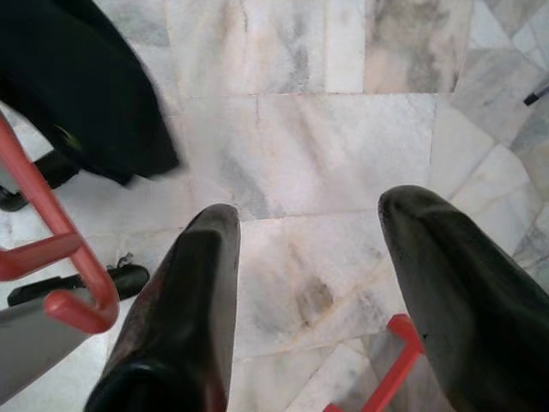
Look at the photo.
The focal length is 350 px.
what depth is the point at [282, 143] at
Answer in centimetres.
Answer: Approx. 87.9 cm.
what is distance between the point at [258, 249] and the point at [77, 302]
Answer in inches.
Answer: Approx. 25.9 in.
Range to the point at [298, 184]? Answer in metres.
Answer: Approx. 0.871 m.
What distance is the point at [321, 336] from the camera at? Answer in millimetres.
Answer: Approx. 831 mm.
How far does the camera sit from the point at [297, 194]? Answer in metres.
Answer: Approx. 0.867 m.
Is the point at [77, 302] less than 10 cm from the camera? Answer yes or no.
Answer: No.
